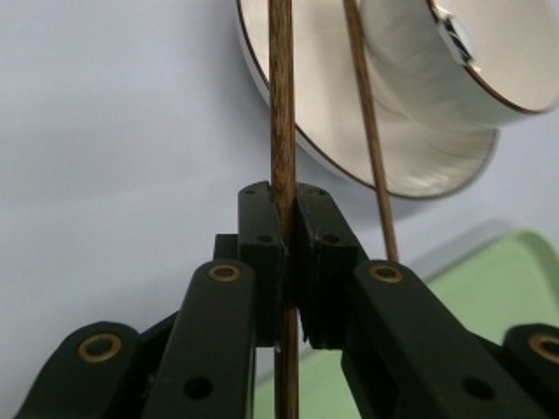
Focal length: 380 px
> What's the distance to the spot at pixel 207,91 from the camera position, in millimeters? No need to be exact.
185 millimeters.
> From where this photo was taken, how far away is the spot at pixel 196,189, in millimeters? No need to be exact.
171 millimeters.
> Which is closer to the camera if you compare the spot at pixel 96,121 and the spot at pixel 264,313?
The spot at pixel 264,313.
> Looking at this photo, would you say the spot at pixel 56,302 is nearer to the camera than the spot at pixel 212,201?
Yes.
